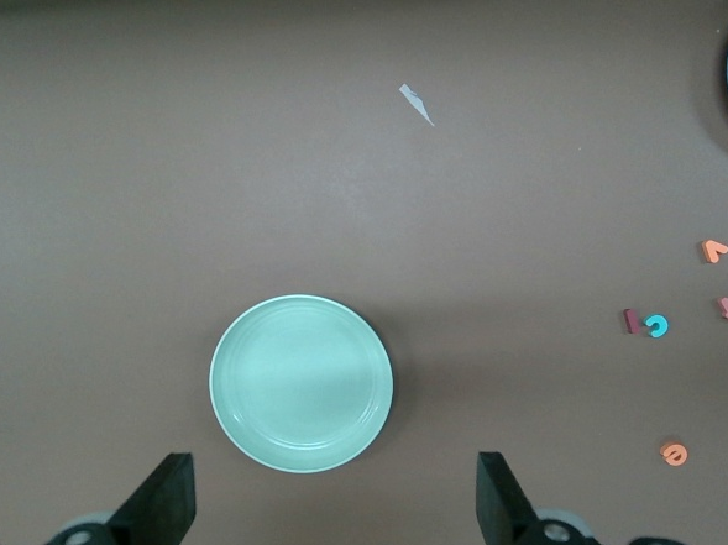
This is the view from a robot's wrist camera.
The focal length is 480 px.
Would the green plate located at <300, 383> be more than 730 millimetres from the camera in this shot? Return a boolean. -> False
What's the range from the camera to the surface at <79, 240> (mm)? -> 534 millimetres.
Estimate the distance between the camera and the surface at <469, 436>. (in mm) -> 539 millimetres.
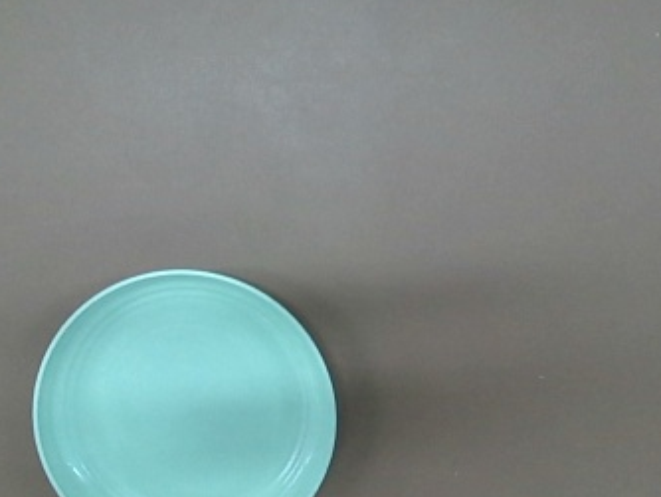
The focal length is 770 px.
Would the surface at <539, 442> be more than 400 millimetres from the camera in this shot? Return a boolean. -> True
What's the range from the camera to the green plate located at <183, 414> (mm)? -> 510 millimetres.
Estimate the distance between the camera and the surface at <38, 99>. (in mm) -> 495 millimetres.
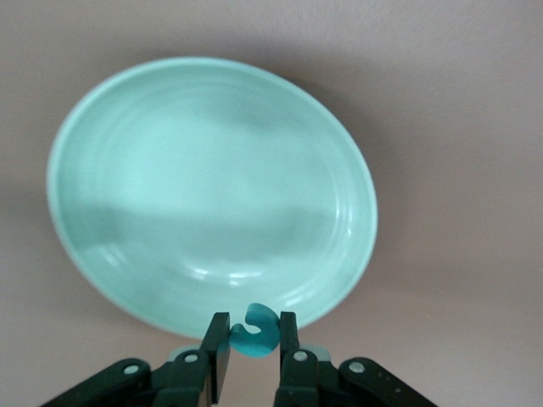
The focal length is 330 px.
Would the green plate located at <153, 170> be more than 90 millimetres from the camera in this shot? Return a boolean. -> True
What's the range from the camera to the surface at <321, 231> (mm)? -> 223 millimetres.
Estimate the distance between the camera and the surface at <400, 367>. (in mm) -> 298 millimetres.
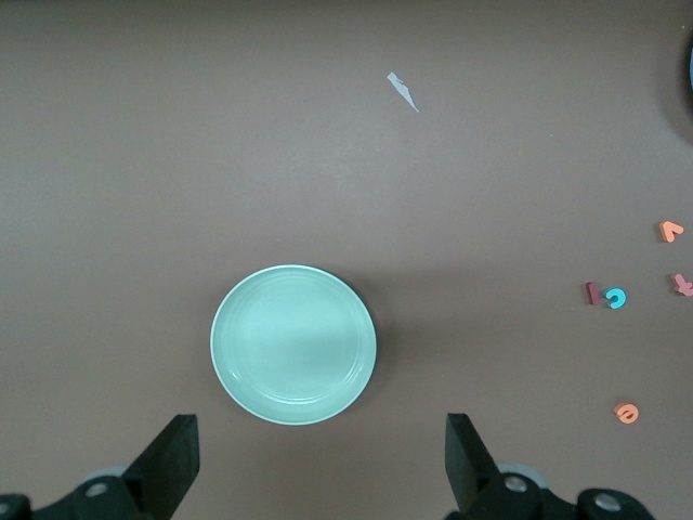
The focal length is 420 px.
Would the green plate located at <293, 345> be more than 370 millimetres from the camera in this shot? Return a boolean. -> True
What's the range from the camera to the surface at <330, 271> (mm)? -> 515 millimetres.
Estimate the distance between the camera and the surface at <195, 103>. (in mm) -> 494 millimetres.
